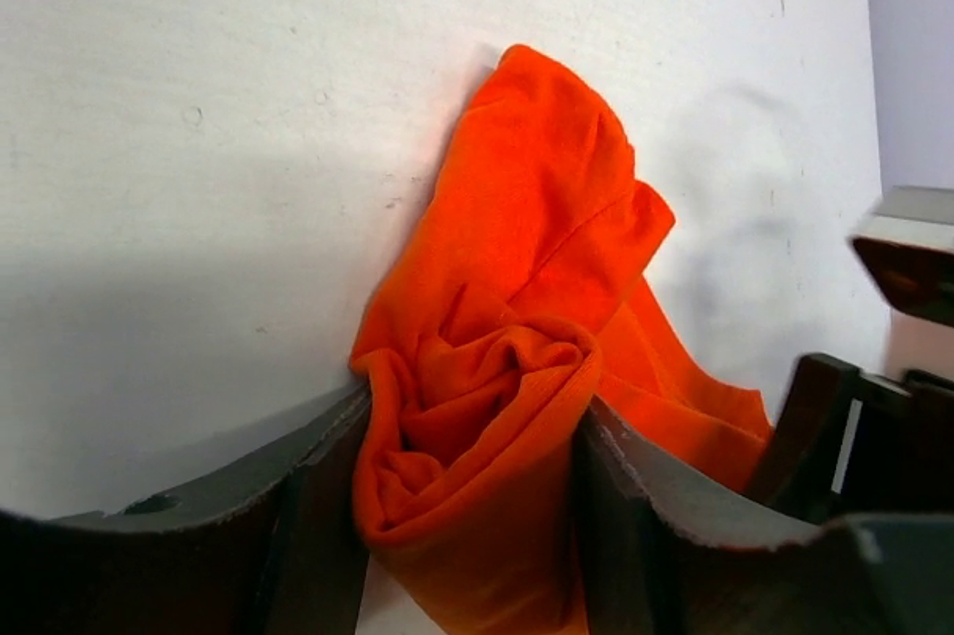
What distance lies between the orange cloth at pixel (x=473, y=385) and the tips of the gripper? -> Around 0.2 in to the orange cloth at pixel (x=473, y=385).
